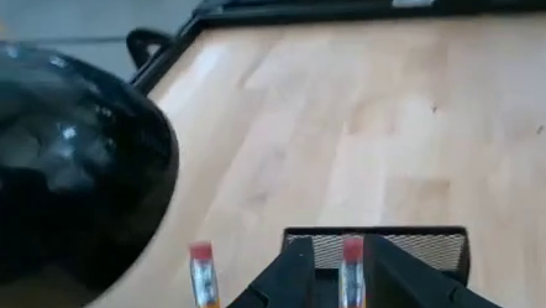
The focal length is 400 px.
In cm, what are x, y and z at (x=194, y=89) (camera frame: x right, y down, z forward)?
(-9.2, -7.5, 48.5)

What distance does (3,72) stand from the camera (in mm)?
149

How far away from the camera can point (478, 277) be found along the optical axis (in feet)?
0.785

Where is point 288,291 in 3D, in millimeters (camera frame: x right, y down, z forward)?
(3, 25, 72)

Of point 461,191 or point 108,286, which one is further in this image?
point 461,191

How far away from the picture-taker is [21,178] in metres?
0.146

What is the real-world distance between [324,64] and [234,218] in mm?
231

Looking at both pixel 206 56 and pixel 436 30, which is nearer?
pixel 436 30

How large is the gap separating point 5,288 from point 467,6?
0.519 m

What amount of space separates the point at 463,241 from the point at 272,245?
136 millimetres

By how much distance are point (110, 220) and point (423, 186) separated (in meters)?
0.231

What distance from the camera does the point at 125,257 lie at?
6.48 inches

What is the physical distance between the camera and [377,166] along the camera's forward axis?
1.084 feet

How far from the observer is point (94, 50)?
9.463 feet

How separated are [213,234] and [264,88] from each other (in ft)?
0.656

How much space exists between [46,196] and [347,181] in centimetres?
22.8

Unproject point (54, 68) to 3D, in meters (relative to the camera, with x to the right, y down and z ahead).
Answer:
(-0.085, -0.033, 0.163)

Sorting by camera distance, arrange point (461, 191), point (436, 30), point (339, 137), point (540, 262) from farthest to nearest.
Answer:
point (436, 30) → point (339, 137) → point (461, 191) → point (540, 262)

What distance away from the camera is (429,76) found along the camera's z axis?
40.9 centimetres

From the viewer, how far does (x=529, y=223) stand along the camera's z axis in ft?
0.850

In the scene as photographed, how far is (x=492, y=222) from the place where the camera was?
0.874 ft

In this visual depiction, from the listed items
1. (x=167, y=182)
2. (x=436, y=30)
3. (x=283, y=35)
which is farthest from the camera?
(x=283, y=35)

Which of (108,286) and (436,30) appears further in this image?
(436,30)
